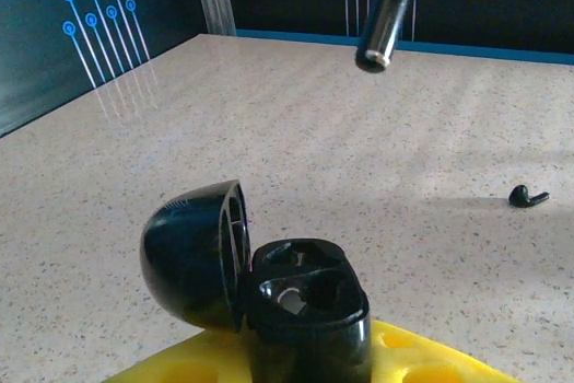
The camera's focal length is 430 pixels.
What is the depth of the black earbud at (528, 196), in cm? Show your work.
True size ≈ 3.2 cm
Opposite edges: (508, 196), (548, 196)
Apparent size = 548 - 508 = 40 px
Depth = focal length * true size / apparent size = 430 * 3.2 / 40 = 34.4 cm
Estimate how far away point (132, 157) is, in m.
0.45
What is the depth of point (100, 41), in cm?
61.2
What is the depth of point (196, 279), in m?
0.06
